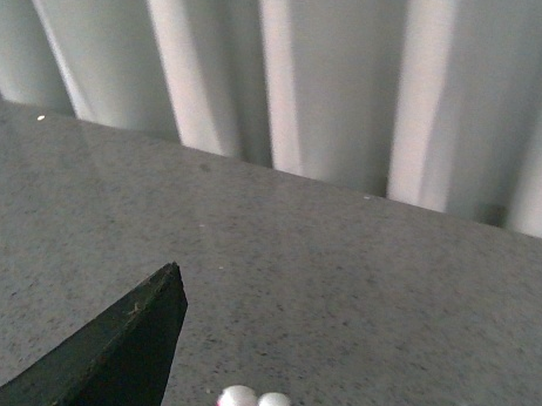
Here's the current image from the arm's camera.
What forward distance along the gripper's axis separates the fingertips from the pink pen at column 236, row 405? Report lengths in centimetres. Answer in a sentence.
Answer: The approach depth from the fingertips to the pink pen at column 236, row 405 is about 4.0 centimetres.
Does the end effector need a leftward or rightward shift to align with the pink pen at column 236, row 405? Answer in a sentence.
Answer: The pink pen at column 236, row 405 is positioned to the gripper's left.
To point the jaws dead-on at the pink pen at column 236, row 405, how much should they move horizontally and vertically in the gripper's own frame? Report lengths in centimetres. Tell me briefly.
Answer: Go 4.6 centimetres to the left and 10.6 centimetres down.
